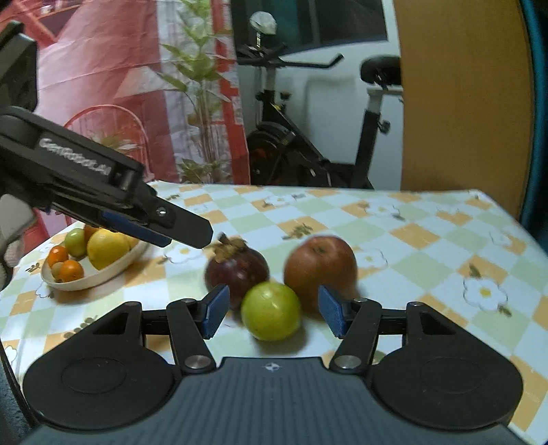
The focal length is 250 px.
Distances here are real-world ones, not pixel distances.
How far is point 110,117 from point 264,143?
763mm

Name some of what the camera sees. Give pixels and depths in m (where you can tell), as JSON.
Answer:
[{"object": "cream bowl", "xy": [103, 277], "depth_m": 0.253}, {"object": "dark purple mangosteen", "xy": [236, 270], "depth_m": 0.200}, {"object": "small green fruit", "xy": [271, 312], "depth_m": 0.169}, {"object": "red-brown apple", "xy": [320, 267], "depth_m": 0.189}, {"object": "lemon", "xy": [106, 248], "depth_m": 0.257}, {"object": "exercise bike", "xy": [291, 151]}]

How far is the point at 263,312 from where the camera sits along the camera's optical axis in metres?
0.170

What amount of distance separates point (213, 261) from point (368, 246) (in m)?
0.182

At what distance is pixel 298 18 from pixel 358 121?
2.844 feet

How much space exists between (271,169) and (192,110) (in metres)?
0.501

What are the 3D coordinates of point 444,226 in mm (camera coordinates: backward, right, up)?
(-306, 247, -2)

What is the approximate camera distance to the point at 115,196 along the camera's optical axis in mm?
82

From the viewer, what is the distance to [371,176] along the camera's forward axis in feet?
3.958

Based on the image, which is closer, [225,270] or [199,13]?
[225,270]

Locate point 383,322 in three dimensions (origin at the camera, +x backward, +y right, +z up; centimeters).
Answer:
(-8.4, 4.2, -3.6)

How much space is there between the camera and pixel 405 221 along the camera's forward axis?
1.092 ft

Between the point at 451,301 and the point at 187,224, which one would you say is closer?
the point at 187,224

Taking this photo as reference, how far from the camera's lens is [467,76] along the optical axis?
330 mm

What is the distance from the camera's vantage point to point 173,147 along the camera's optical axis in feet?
3.317

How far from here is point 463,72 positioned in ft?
1.089

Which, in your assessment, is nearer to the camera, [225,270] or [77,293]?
[225,270]

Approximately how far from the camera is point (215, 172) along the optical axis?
1.178 m
